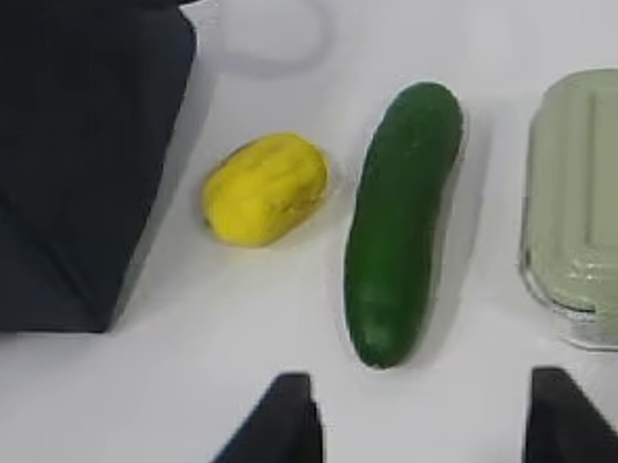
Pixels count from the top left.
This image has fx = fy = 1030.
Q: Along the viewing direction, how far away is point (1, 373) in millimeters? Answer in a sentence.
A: Relative to the camera, point (1, 373) sits at a depth of 499 mm.
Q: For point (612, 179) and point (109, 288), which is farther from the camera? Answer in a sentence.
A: In terms of distance to the camera, between point (612, 179) and point (109, 288) the larger belongs to point (109, 288).
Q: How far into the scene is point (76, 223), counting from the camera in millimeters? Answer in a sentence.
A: Seen from the camera, point (76, 223) lies at a depth of 477 mm.
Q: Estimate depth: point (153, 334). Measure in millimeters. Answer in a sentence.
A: The picture puts point (153, 334) at a depth of 493 mm.
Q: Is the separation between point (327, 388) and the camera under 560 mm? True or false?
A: true
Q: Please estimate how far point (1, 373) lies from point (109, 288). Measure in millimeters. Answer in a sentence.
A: The direct distance between point (1, 373) and point (109, 288) works out to 62 mm.
